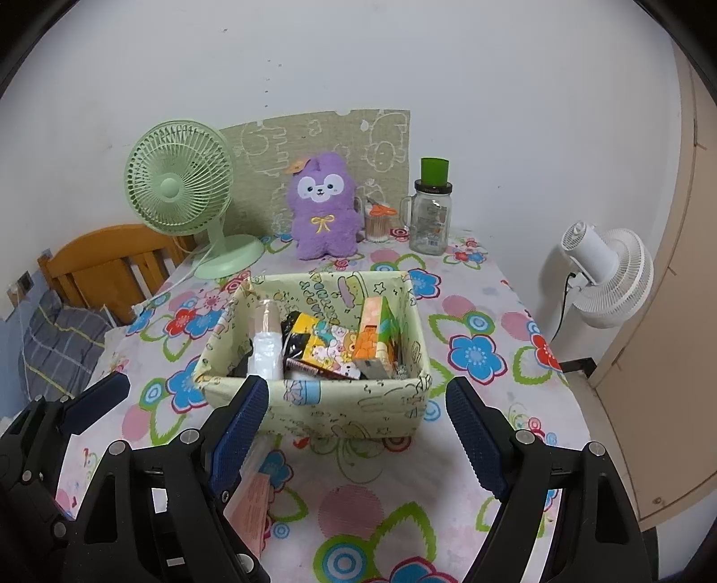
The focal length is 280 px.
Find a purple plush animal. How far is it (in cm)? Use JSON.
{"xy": [324, 206], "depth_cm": 48.9}
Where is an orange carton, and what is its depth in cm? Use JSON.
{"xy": [372, 341], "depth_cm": 23.3}
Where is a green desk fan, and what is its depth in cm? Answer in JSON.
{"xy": [179, 180], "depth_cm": 33.7}
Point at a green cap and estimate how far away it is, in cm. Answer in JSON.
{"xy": [434, 172], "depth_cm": 43.4}
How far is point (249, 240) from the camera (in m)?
0.581
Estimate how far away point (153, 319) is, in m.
0.411
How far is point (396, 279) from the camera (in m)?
0.306
